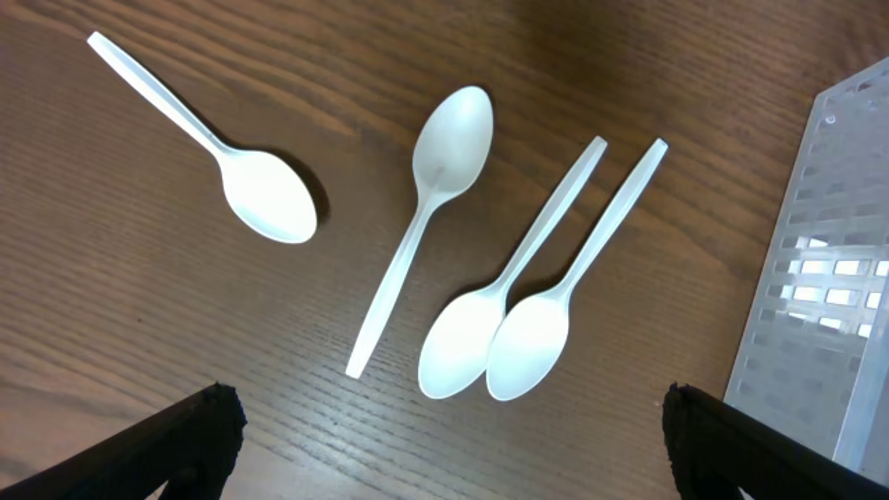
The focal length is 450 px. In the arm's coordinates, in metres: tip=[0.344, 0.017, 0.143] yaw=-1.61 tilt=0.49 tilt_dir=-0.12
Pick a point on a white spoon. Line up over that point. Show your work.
White spoon: pixel (532, 332)
Going straight down, the gripper lands at: (433, 324)
Offset right in the picture ≈ 0.052 m
Offset up in the picture ≈ -0.004 m
Picture right, in the arm's axes = (cos(yaw), sin(yaw)) = (cos(-1.61), sin(-1.61)) = (-0.039, -0.999)
Picture up, in the arm's axes = (-sin(yaw), cos(yaw)) = (0.999, -0.039)
Move = offset right × picture right + offset up × picture up = 0.052 × (-0.039, -0.999) + (-0.004) × (0.999, -0.039) = (-0.006, -0.052) m
New position = tip + move = (0.344, 0.017) + (-0.006, -0.052) = (0.338, -0.035) m
Length of the move = √((-0.006)² + (-0.052)²) = 0.052 m
Lined up before the move (within 0.02 m)? 0.052 ≥ 0.02, so no
